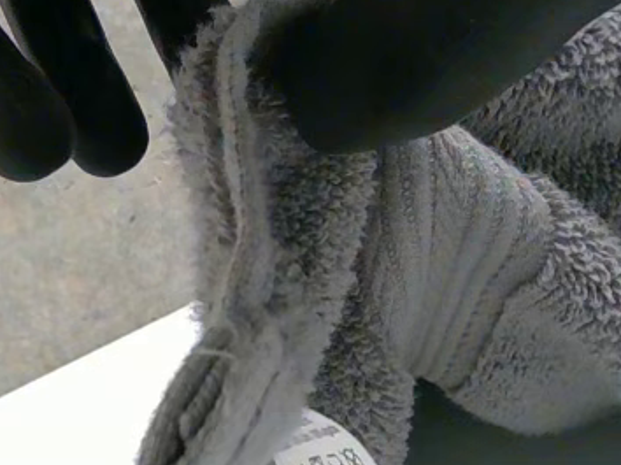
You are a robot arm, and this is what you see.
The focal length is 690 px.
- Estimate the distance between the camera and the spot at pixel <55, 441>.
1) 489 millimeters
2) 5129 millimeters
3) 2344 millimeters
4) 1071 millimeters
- 1)
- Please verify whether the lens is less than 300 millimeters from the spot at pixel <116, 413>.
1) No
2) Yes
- 1)
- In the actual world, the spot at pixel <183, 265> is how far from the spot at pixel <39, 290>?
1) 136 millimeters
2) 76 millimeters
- 1)
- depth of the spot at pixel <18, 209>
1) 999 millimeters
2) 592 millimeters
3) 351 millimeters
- 2)
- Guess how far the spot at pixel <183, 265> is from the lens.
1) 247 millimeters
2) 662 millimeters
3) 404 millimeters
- 2)
